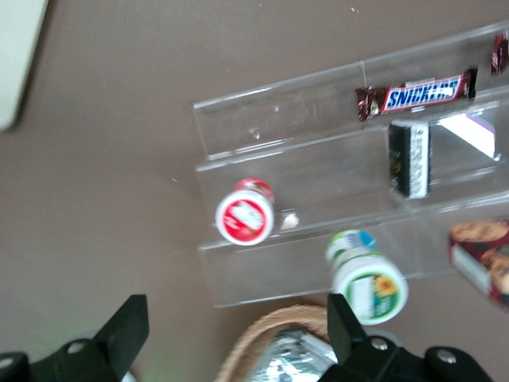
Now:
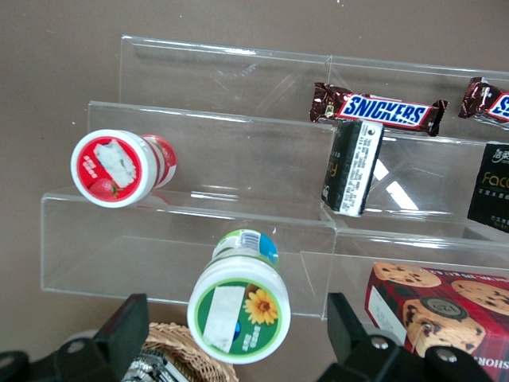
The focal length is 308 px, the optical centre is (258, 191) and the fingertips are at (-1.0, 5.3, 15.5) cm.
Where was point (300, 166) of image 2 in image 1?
[366, 165]
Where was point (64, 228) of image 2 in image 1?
[220, 265]
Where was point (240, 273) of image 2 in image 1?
[364, 270]
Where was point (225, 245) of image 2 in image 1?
[337, 247]
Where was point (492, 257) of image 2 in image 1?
out of view
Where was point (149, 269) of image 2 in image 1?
[284, 275]
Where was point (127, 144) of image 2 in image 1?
[251, 201]
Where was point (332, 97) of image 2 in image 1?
[373, 97]
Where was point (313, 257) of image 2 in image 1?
[400, 234]
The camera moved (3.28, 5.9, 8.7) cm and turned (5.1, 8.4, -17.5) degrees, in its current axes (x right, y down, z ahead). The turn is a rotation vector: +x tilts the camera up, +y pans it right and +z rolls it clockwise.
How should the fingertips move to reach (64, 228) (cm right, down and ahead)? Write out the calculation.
Match in image 1: (220, 265)
Lens distortion: small
With the camera's turn undone = (220, 265) rotated by (-5.1, -8.4, 17.5) degrees = (146, 274)
Shift in x = 146 − 64 = 82 px
Pixels from centre = 146 − 258 = -112 px
Depth = (focal length × move right − pixels from centre × move ahead) / shift = (308 × 3.28 − (-112) × 8.7) / 82 = (1010.24 − (-974.4)) / 82 = 1984.64 / 82 = 24.2 cm
Right of the camera ≈ -15.4 cm
Down from the camera ≈ 3.0 cm
From the fingertips = (right, down, depth) − fingertips = (-15.4, 3.0, 24.2) − (-1.0, 5.3, 15.5) = (-14.4, -2.3, 8.7) cm
Between the fingers? no
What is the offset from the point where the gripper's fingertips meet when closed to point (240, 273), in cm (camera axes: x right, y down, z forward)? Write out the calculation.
Match in image 1: (364, 270)
Lens distortion: small
With the camera's turn undone = (364, 270) rotated by (-5.1, -8.4, 17.5) degrees = (286, 318)
Shift in x = 286 − 240 = 46 px
Pixels from centre = 286 − 258 = 28 px
Depth = (focal length × move right − pixels from centre × move ahead) / shift = (308 × 3.28 − 28 × 8.7) / 46 = (1010.24 − 243.6) / 46 = 766.64 / 46 = 16.7 cm
Right of the camera = (x − centre x) × depth / focal length = (240 − 258) × 16.7 / 308 = -1.0 cm
Down from the camera = (y − centre y) × depth / focal length = (273 − 191) × 16.7 / 308 = 4.4 cm
From the fingertips = (right, down, depth) − fingertips = (-1.0, 4.4, 16.7) − (-1.0, 5.3, 15.5) = (0.0, -0.9, 1.2) cm
Between the fingers? maybe
